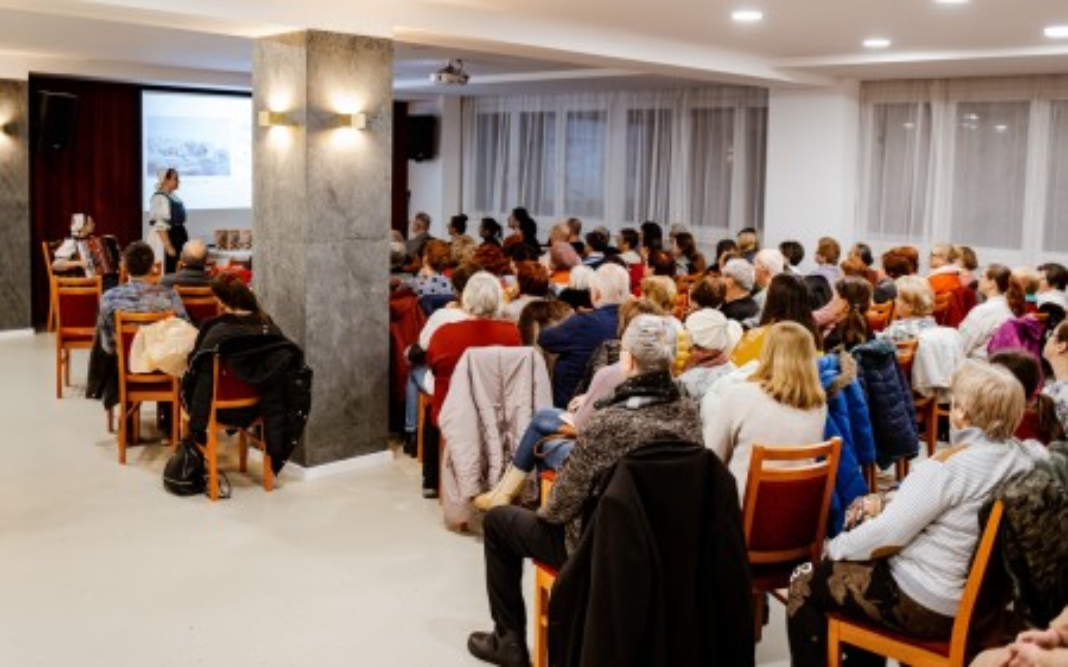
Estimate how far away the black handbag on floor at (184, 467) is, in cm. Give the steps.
Edge pixels: (185, 439), (185, 496)
True span: about 29.9 cm
Apparent span = 496 - 439 = 57 px
Focal length: about 1220 px
Depth = focal length * true span / apparent span = 1220 * 29.9 / 57 = 640.0 cm
